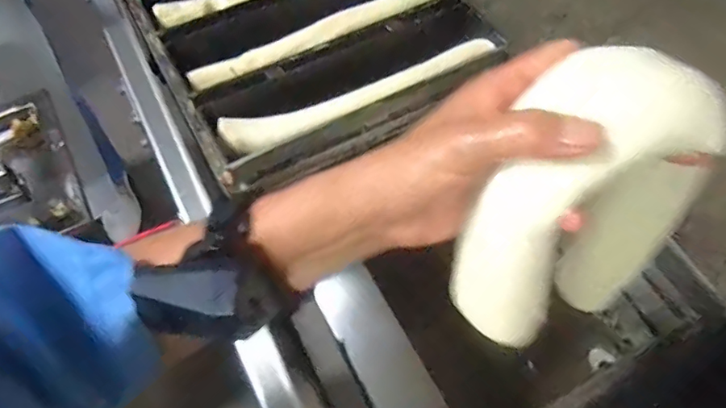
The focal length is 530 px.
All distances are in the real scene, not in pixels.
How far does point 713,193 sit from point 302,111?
1911 millimetres

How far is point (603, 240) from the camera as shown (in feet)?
1.34

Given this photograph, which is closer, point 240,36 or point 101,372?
point 101,372

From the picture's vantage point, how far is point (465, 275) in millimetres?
283

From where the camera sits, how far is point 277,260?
10.61 inches

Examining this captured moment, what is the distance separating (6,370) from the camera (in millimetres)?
223

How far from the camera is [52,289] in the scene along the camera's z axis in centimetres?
24.3

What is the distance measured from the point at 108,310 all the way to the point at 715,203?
2.19 m

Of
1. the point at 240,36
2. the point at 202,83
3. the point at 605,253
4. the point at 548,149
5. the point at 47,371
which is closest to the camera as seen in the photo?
the point at 548,149

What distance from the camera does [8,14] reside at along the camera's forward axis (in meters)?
0.76

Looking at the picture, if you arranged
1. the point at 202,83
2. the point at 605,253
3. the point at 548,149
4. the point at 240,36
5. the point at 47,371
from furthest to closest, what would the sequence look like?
the point at 240,36 > the point at 202,83 > the point at 605,253 > the point at 47,371 > the point at 548,149

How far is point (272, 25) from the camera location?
2.283 ft

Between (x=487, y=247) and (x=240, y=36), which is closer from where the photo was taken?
(x=487, y=247)

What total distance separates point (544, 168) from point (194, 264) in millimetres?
167

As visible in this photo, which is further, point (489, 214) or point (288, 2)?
point (288, 2)

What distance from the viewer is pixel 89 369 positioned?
9.84 inches

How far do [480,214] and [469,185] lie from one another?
0.062 feet

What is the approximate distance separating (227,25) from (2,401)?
0.53 metres

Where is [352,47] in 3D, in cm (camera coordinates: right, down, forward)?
(-1.4, -19.6, 65.4)

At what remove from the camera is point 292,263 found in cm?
27.2

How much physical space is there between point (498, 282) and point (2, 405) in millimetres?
234

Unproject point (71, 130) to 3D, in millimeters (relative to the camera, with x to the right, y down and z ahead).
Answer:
(-577, -147, 1009)

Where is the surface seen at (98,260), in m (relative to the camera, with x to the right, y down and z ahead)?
(-0.131, 0.028, 0.254)
